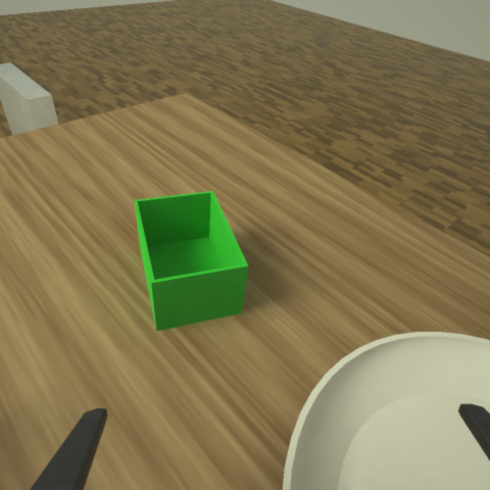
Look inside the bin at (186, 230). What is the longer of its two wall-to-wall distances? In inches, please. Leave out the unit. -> 2.5
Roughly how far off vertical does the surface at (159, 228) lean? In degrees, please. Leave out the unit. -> 0
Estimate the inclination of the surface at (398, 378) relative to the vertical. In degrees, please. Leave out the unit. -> 61
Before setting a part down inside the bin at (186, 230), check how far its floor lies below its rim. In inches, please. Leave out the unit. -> 1.4
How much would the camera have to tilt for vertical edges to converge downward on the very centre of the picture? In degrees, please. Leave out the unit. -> 48
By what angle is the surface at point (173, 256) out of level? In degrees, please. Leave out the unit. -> 0
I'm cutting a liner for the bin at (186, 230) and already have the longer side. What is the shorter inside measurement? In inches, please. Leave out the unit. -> 1.7
